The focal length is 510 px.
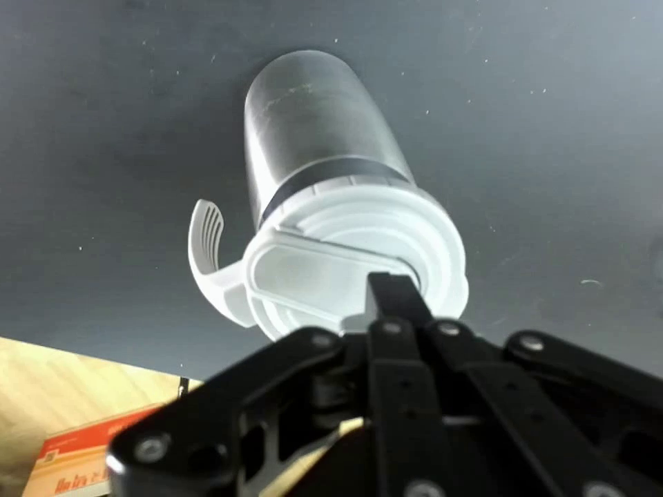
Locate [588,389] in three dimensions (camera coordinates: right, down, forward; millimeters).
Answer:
(54, 30, 110)

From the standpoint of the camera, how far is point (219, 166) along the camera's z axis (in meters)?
0.418

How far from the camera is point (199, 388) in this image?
0.327 ft

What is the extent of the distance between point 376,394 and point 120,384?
5.248ft

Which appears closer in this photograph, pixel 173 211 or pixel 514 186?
pixel 173 211

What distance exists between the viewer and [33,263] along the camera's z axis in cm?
44.0

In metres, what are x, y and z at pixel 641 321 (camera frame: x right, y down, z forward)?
(0.345, 0.081, 0.588)

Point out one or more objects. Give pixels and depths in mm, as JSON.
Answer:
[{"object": "lid", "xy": [333, 273], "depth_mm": 203}, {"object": "orange box", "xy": [77, 451], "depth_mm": 1475}]

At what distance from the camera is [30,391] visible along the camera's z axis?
57.86 inches

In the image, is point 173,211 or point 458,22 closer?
point 458,22

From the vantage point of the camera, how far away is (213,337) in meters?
0.515

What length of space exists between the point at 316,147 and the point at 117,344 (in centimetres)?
37.5

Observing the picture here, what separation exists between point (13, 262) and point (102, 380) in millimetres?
1188

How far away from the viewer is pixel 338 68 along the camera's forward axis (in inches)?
13.88

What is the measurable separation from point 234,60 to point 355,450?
34.6cm

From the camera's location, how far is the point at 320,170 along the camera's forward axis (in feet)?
0.689

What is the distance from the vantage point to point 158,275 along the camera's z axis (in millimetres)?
466
